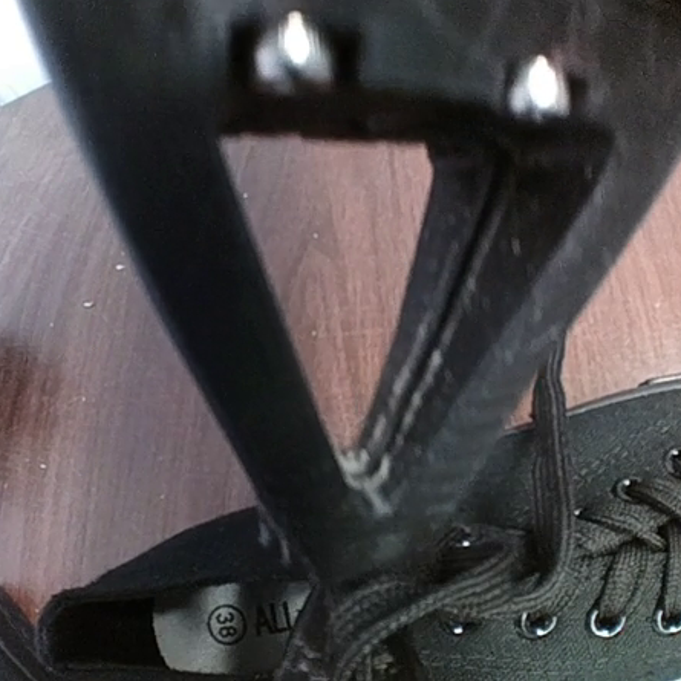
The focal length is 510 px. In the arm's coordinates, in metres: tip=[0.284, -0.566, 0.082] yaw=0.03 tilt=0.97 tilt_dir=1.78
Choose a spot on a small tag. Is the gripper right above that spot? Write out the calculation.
Small tag: at (222, 629)
Going straight down, the gripper lands at: (405, 598)
Gap right in the picture: about -0.053 m
Gap up in the picture: about -0.011 m
Picture right, in the arm's axes = (cos(yaw), sin(yaw)) = (cos(0.03), sin(0.03)) = (1.000, 0.030)
Picture up, in the arm's axes = (-sin(yaw), cos(yaw)) = (-0.030, 1.000)
Move = gap right * picture right + gap up * picture up = -0.053 * (1.000, 0.030) + (-0.011) * (-0.030, 1.000) = (-0.053, -0.013) m
Target = tip + move = (0.284, -0.566) + (-0.053, -0.013) = (0.231, -0.579) m
Length of the move = sqrt((-0.053)^2 + (-0.013)^2) = 0.055 m
Lined up (within 0.02 m)? 0.055 >= 0.02, so no
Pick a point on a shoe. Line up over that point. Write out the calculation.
Shoe: at (637, 537)
Going straight down, the gripper lands at: (405, 598)
Gap right in the picture: about 0.060 m
Gap up in the picture: about 0.008 m
Picture right, in the arm's axes = (cos(yaw), sin(yaw)) = (cos(0.03), sin(0.03)) = (1.000, 0.030)
Picture up, in the arm's axes = (-sin(yaw), cos(yaw)) = (-0.030, 1.000)
Move = gap right * picture right + gap up * picture up = 0.060 * (1.000, 0.030) + 0.008 * (-0.030, 1.000) = (0.060, 0.010) m
Target = tip + move = (0.284, -0.566) + (0.060, 0.010) = (0.344, -0.556) m
Length of the move = sqrt(0.060^2 + 0.010^2) = 0.061 m
Lined up before moving (within 0.02 m)? 0.061 >= 0.02, so no
